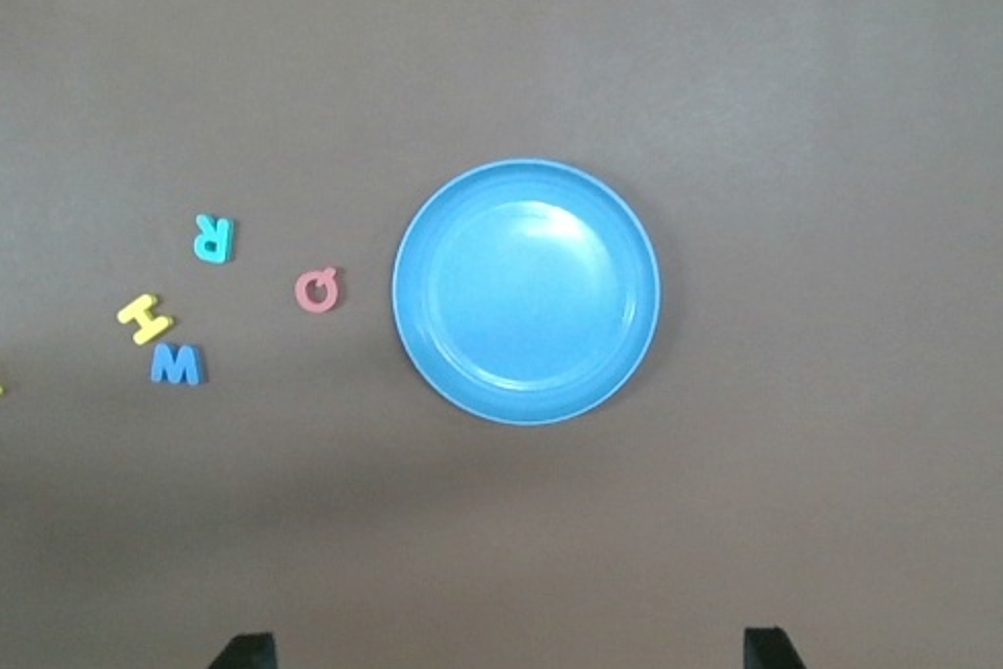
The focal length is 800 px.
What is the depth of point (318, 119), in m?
0.590
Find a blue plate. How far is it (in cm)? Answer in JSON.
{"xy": [527, 279], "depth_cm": 60.0}
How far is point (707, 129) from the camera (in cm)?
58.3
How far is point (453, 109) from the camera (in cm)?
58.6
